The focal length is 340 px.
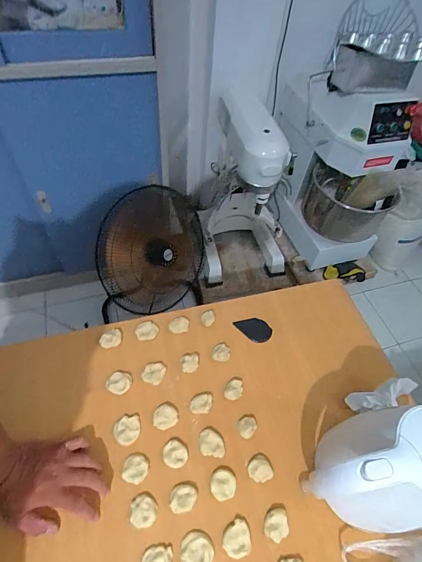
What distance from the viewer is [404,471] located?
36.3 cm

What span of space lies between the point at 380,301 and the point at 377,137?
855mm

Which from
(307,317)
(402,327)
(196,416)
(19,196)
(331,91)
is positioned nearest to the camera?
(196,416)

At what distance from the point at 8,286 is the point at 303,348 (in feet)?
4.472

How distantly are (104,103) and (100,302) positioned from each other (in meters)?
0.856

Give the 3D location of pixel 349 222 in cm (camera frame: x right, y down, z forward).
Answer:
(65.1, -27.4, 157.0)

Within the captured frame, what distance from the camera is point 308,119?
5.023 ft

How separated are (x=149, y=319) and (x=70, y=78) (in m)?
0.805

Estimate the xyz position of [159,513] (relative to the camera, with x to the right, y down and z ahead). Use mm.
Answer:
(-76, 343, 496)

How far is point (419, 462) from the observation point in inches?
14.52

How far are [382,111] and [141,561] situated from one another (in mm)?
1550

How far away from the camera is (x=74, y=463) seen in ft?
1.632

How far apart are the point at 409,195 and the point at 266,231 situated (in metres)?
0.701

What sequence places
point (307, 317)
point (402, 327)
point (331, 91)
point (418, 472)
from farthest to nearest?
point (402, 327), point (331, 91), point (307, 317), point (418, 472)

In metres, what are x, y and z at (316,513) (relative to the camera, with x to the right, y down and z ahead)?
(0.159, 0.350, 0.505)

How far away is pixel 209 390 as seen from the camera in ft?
1.989

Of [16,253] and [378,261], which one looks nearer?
[16,253]

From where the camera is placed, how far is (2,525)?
46.4cm

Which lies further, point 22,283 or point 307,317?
point 22,283

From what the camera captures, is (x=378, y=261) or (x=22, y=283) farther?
(x=378, y=261)

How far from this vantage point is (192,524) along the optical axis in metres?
0.492

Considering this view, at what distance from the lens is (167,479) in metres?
0.520

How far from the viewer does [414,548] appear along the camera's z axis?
44.8 centimetres
